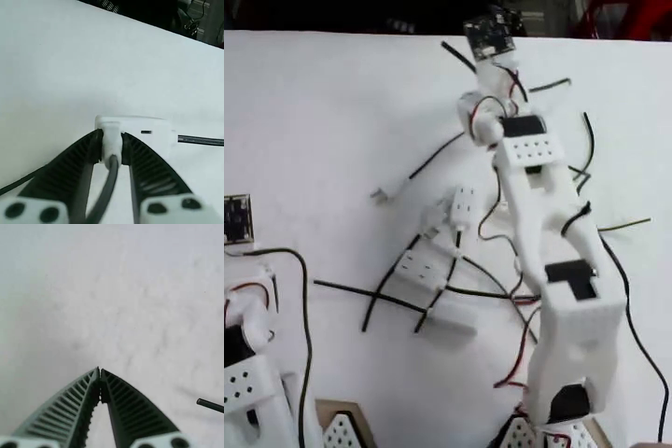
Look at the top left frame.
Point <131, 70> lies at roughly 0.253 meters from the camera.
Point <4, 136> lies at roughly 0.210 meters from the camera.
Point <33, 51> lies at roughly 0.249 meters from the camera.
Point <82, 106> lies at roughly 0.228 meters from the camera.
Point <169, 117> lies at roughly 0.236 meters from the camera.
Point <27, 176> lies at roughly 0.203 meters from the camera.
